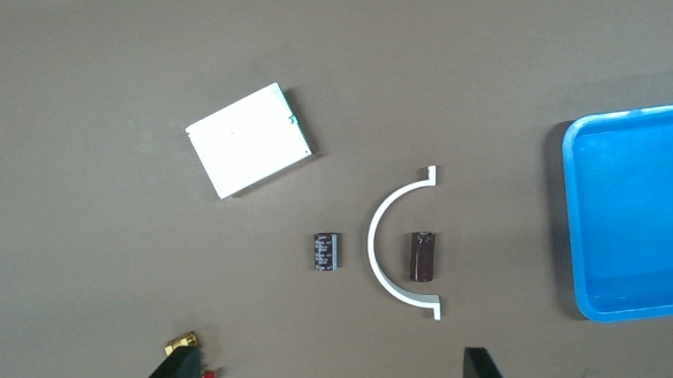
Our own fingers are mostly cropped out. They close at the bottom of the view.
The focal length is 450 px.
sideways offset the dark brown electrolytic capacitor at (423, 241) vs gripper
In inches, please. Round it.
4 in to the right.

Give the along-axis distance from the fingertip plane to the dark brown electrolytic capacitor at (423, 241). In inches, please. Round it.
16 in.

